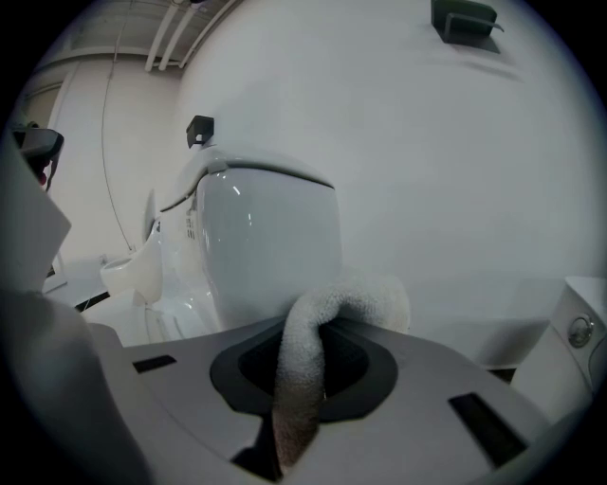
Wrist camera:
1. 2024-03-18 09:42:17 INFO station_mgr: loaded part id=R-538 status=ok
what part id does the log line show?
the part id in the log is R-538.
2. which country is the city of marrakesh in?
morocco
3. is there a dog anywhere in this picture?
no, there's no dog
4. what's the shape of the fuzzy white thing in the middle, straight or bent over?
bent over, like a hook
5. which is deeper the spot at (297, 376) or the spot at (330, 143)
the spot at (330, 143)
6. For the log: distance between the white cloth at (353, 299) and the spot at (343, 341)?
0.029 m
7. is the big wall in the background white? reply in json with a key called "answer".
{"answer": "yes"}
